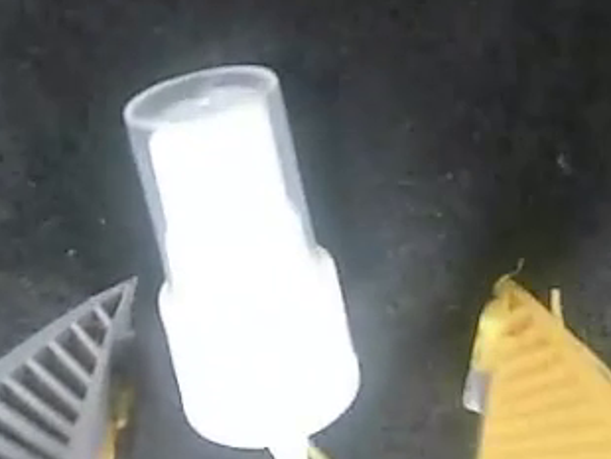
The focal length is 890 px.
1. Let me know the depth of the surface at (44, 22).
Estimated at 107 mm.
2. Is the surface at (456, 448) or the surface at (474, 176) the nearer one?
The closer one is the surface at (474, 176).
3. What's the depth to the surface at (113, 75)?
About 112 mm from the camera.
